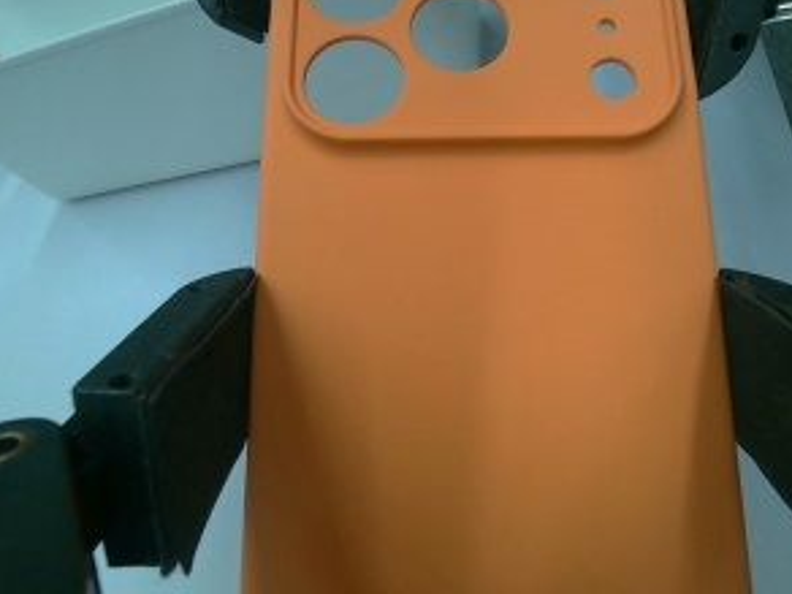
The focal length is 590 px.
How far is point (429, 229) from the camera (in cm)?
8.5
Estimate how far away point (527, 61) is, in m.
0.090
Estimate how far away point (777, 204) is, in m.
0.202
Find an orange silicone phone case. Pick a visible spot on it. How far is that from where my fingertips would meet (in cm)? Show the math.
Where the fingertips would meet: at (474, 302), depth ≈ 11.2 cm
Orange silicone phone case: at (495, 443), depth ≈ 7.9 cm
Ahead = object depth - fingertip depth = 7.9 - 11.2 = -3.3 cm
Right of the fingertips ≈ 0.0 cm
Down from the fingertips ≈ 1.7 cm
Distance = √(ahead² + right² + down²) = √((-3.3)² + 0.0² + 1.7²) = 3.7 cm
